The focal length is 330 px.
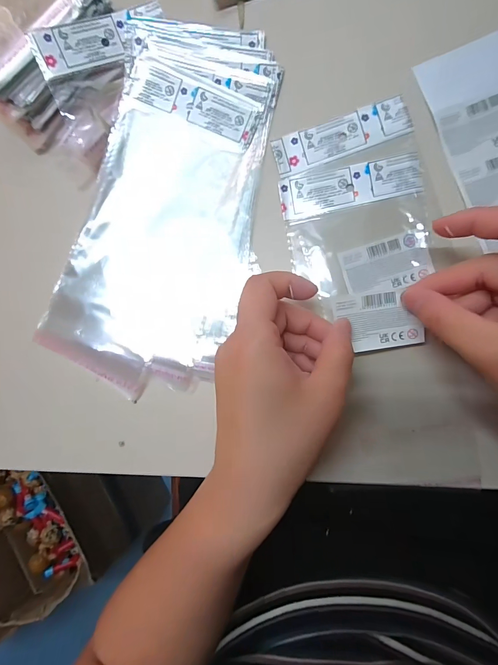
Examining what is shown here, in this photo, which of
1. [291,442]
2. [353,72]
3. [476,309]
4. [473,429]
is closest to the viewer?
[291,442]

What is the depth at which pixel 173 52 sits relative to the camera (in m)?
0.25

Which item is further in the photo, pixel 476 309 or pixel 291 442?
pixel 476 309

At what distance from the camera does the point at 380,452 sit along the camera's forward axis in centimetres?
23.3

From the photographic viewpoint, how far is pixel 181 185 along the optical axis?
0.26m

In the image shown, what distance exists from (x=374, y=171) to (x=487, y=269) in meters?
0.10

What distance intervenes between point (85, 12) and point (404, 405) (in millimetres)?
364

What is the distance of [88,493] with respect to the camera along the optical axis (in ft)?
2.47

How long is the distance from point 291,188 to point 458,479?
0.24m

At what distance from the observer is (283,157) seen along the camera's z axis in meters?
0.25

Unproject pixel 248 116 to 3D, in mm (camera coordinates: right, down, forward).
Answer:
(0, -162, 247)

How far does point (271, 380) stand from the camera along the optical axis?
17.0 centimetres

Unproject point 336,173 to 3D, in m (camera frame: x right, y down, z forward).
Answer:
(0.064, -0.116, 0.242)

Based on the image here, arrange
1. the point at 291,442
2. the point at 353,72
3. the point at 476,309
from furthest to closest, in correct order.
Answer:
the point at 353,72 > the point at 476,309 > the point at 291,442

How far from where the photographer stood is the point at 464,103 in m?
0.23

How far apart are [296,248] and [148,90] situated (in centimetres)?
16.4

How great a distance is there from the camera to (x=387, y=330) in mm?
223

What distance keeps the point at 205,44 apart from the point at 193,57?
0.049ft

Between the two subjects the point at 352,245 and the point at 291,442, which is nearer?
the point at 291,442

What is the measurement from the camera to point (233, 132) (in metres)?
0.25

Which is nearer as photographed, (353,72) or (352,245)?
(352,245)

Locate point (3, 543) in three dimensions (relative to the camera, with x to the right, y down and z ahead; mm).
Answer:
(-583, 501, 785)

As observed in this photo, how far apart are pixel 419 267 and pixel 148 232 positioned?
0.665 feet
